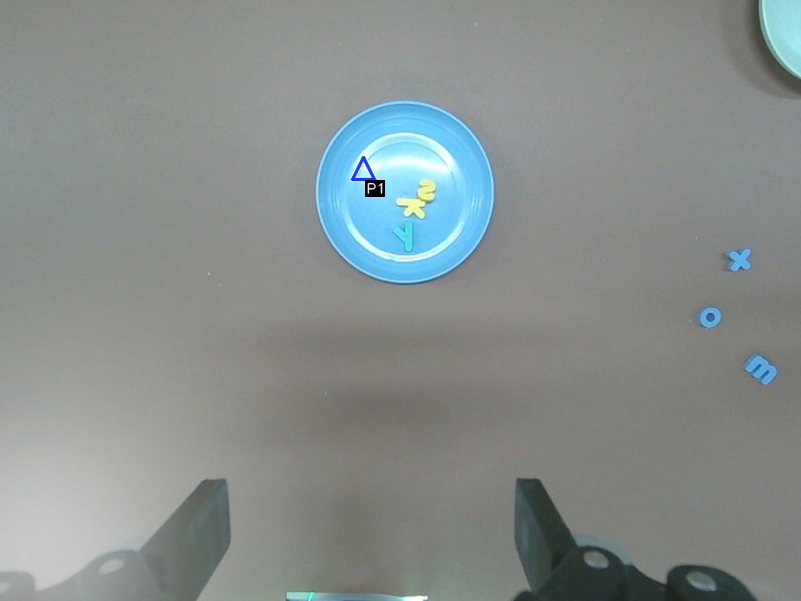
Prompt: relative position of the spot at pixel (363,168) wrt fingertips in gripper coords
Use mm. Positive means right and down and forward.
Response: -37, -184, +402

